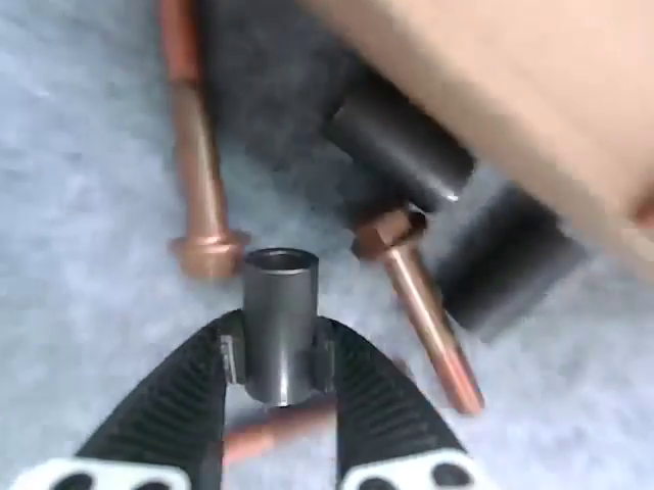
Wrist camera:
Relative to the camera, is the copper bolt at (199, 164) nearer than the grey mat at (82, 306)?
Yes
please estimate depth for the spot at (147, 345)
The depth of the spot at (147, 345) is 144 mm.
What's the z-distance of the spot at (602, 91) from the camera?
The spot at (602, 91) has a depth from the camera of 112 mm.
